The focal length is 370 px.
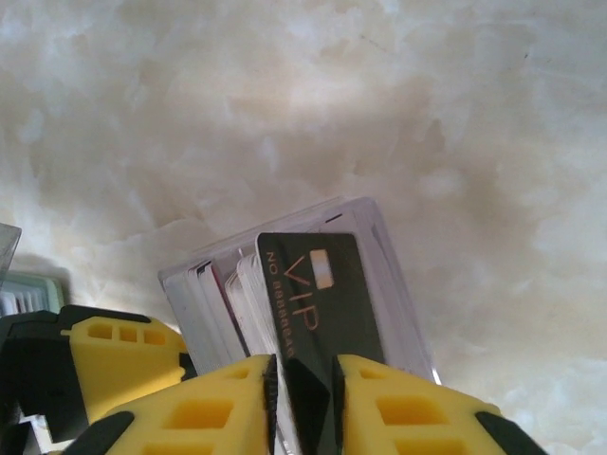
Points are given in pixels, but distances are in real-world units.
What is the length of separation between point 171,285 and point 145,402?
0.256ft

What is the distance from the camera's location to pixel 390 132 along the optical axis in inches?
6.33

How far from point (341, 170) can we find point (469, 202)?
0.184 ft

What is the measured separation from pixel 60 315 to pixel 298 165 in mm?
126

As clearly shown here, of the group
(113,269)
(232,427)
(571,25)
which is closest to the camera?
(232,427)

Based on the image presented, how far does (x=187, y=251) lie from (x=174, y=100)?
3.14 inches

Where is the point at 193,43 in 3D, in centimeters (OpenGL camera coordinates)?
(-5.4, 9.3, -18.2)

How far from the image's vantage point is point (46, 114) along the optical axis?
8.67 inches

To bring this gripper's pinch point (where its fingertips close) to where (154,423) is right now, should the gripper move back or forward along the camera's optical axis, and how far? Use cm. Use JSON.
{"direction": "back", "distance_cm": 3.2}

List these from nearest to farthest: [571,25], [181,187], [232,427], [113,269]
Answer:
[232,427], [571,25], [181,187], [113,269]

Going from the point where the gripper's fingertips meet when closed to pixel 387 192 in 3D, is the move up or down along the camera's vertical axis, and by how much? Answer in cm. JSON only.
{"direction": "up", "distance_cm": 5.2}

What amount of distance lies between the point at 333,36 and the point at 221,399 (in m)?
0.151

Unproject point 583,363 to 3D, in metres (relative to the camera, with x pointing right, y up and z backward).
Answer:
(0.116, -0.055, -0.153)

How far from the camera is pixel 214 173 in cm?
19.1

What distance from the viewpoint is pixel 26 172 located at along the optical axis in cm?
23.4

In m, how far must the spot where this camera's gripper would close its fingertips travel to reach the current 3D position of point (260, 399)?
0.019

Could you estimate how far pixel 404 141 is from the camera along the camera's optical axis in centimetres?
16.0

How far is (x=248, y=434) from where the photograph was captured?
64 millimetres

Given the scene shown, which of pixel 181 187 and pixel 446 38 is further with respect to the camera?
pixel 181 187

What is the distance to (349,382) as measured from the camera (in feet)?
0.243

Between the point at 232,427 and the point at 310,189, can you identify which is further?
the point at 310,189

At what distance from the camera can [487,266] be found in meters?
0.158

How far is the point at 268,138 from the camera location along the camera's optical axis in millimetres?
179

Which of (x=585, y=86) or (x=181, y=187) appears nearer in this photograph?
(x=585, y=86)

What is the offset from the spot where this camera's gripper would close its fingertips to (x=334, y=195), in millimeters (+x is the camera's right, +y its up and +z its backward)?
(14, 52, -80)

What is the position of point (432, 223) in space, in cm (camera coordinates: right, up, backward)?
(5.6, 0.4, -16.2)

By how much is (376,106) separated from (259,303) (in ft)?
0.325
